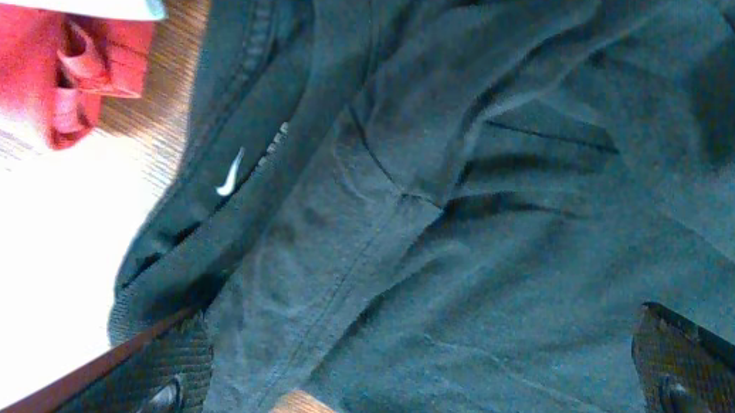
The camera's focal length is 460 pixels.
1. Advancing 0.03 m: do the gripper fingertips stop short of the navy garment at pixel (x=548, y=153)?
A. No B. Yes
B
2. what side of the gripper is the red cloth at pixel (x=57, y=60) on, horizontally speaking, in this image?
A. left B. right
A
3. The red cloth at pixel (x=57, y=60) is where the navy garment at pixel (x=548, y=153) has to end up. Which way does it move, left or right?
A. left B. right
A
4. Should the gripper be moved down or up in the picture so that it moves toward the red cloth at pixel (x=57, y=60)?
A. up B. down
A
